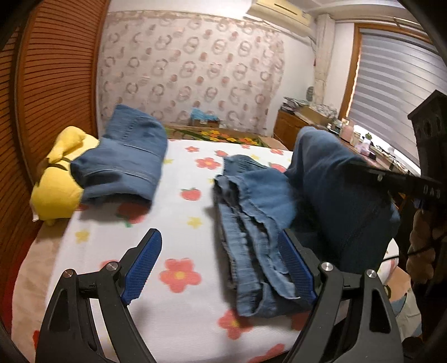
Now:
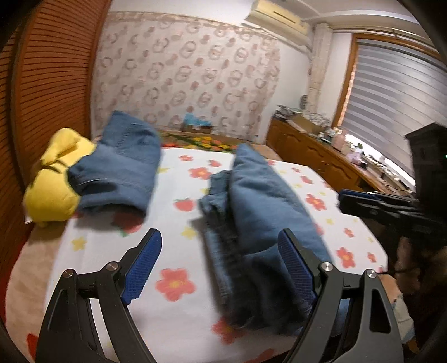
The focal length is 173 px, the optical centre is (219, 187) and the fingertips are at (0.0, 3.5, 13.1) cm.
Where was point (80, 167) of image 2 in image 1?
[84, 159]
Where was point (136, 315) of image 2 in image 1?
[138, 309]
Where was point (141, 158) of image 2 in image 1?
[146, 150]
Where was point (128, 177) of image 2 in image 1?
[132, 168]
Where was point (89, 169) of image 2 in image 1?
[93, 161]
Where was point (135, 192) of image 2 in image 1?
[141, 182]
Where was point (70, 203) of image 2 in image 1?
[77, 199]
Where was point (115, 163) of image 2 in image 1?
[120, 155]
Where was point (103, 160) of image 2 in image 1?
[107, 152]
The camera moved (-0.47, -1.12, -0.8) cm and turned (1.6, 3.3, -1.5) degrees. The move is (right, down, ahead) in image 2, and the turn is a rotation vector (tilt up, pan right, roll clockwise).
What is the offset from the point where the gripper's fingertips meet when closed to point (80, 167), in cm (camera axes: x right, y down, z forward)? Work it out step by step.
Same point in image 1: (84, 159)
Lens distortion: noticeable, but triangulation still works here
Corrected for the turn = (84, 159) rotated by (-1.6, -3.3, 1.5) degrees = (69, 159)
Disparity in x = 69 - 80 = -11 px
Pixels from centre = 69 - 219 = -150 px
Depth = (focal length * move right - pixels from centre * move ahead) / disparity = (173 * (-0.47) - (-150) * (-0.8)) / (-11) = (-81.31 - 120) / (-11) = -201.31 / (-11) = 18.3 cm
Right of the camera ≈ -19.3 cm
Down from the camera ≈ -2.8 cm
Offset = (right, down, depth) - fingertips = (-19.3, -2.8, 18.3) - (0.0, 3.5, 13.1) = (-19.3, -6.3, 5.2) cm
If I closed now, would that point be between the fingertips? no
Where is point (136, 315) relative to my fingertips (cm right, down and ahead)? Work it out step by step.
Same point in image 1: (138, 309)
Lens distortion: too large to triangulate
Estimated depth ≈ 12.2 cm
Right of the camera ≈ -8.2 cm
Down from the camera ≈ 12.7 cm
Offset = (right, down, depth) - fingertips = (-8.2, 12.7, 12.2) - (0.0, 3.5, 13.1) = (-8.2, 9.2, -0.9) cm
If I closed now, would that point be between the fingertips? no
